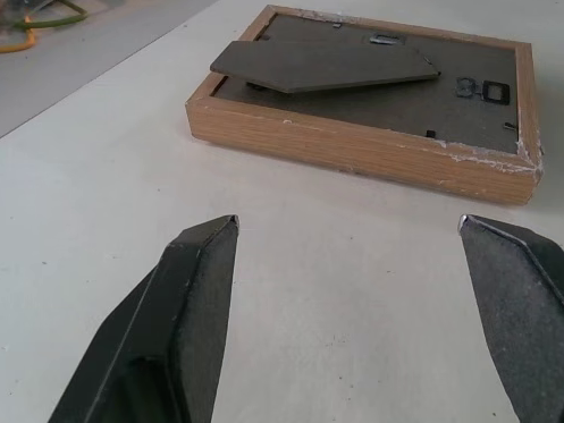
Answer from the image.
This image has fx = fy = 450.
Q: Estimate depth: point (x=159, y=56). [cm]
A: That's 29.4 centimeters.
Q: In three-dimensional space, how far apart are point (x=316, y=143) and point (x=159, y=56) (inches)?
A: That's roughly 5.6 inches.
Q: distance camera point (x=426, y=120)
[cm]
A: 20.6 centimeters from the camera.
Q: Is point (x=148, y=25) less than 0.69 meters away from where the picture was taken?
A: yep
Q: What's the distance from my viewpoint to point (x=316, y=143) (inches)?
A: Around 8.3 inches.
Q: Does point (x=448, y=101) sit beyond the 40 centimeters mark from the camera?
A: nope
